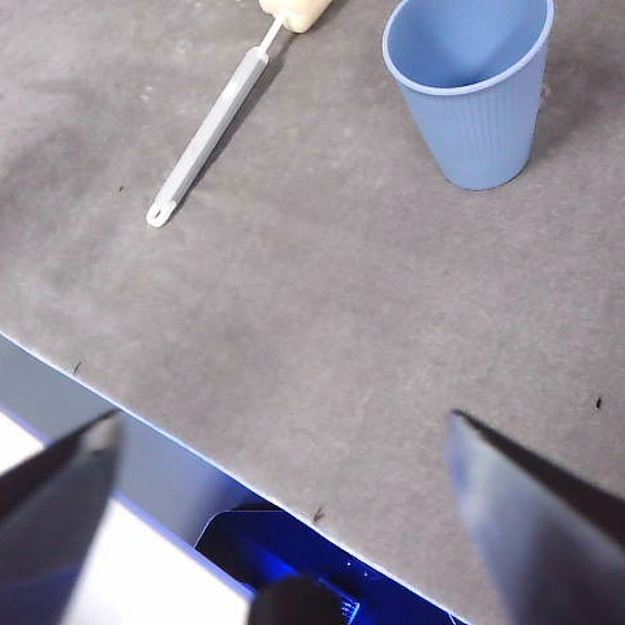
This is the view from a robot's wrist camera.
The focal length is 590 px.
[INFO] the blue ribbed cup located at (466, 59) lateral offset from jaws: Right 10.5 centimetres.
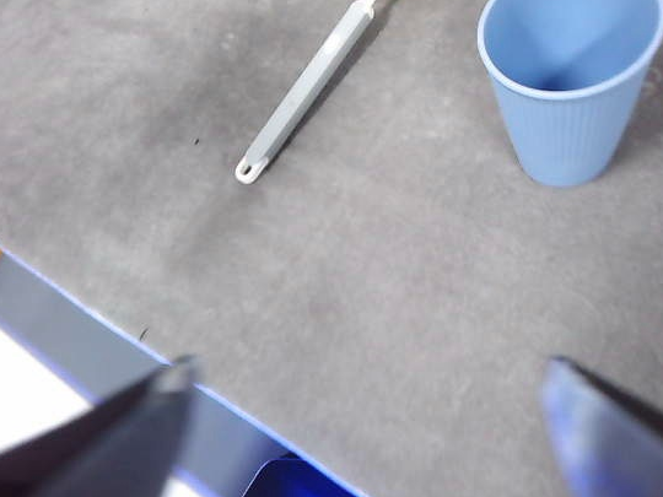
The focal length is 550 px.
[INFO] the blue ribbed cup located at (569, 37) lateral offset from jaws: Right 10.6 centimetres.
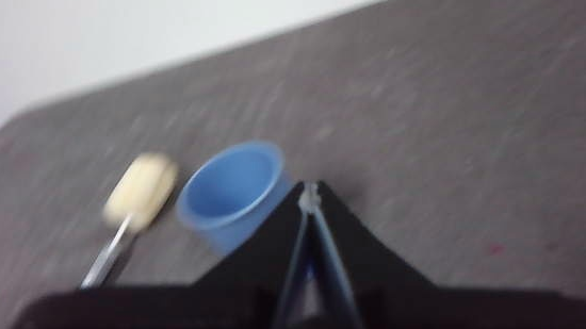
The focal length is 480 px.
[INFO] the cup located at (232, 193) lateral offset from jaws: Left 6.3 centimetres.
